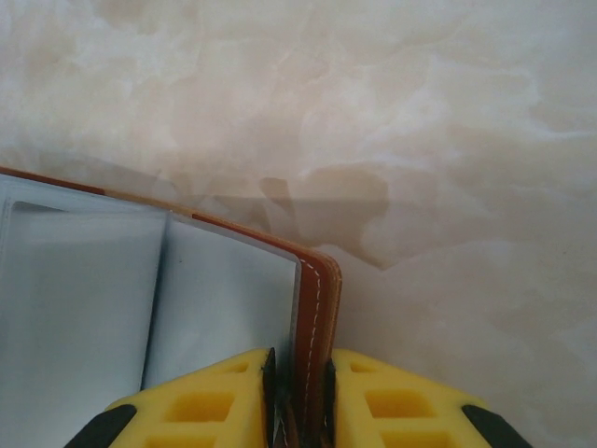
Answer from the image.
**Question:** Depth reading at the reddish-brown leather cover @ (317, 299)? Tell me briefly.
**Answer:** 3.5 in.

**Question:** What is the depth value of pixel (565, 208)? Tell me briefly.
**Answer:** Somewhere near 3.4 in.

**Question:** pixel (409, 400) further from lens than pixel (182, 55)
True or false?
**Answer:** false

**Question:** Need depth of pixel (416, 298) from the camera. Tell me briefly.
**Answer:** It's 3.9 in away.

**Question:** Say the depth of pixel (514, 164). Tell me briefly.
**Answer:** The depth is 3.6 in.

